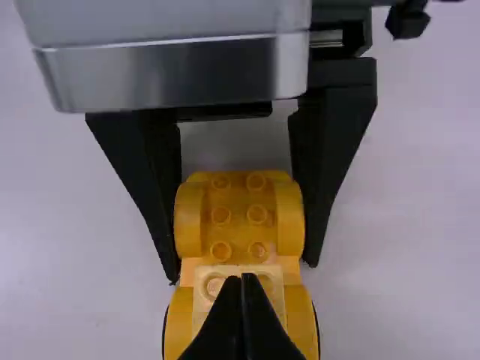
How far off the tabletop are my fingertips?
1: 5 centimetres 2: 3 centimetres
1
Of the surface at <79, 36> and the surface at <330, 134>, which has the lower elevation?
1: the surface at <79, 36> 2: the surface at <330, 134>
2
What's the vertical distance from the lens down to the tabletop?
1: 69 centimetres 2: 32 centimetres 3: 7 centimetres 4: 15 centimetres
4
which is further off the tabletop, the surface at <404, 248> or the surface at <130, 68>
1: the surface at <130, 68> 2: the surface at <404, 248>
1
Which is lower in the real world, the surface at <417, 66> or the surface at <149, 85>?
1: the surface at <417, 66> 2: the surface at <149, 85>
1
